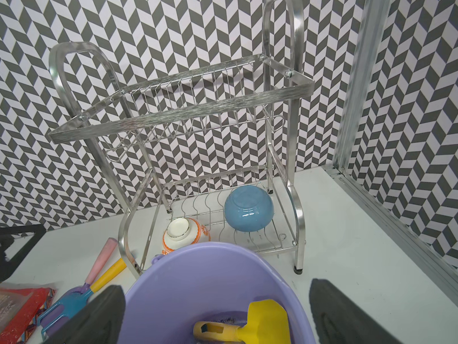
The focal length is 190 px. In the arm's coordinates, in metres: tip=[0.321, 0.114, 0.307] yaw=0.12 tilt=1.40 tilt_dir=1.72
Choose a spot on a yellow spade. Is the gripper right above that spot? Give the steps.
Yellow spade: at (266, 320)
Going straight down, the gripper lands: below the picture
Offset right in the picture ≈ 0.038 m
Offset up in the picture ≈ 0.046 m
Picture right, in the arm's axes = (cos(yaw), sin(yaw)) = (cos(0.12), sin(0.12)) = (0.993, 0.120)
Picture up, in the arm's axes = (-sin(yaw), cos(yaw)) = (-0.120, 0.993)
Move = offset right × picture right + offset up × picture up = 0.038 × (0.993, 0.120) + 0.046 × (-0.120, 0.993) = (0.032, 0.050) m
Goal = tip + move = (0.321, 0.114) + (0.032, 0.050) = (0.353, 0.164) m
Length of the move = √(0.032² + 0.050²) = 0.059 m
Lined up (within 0.02 m)? 0.059 ≥ 0.02, so no
